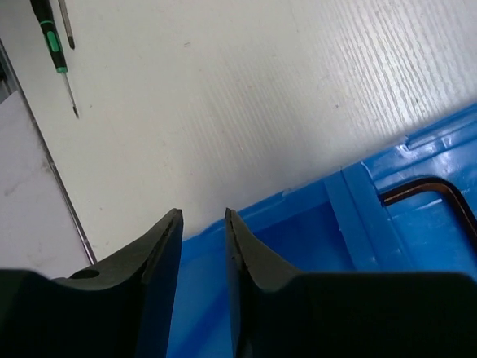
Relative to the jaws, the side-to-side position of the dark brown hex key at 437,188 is 162 mm right.
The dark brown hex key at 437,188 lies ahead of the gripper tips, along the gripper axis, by 56 mm.
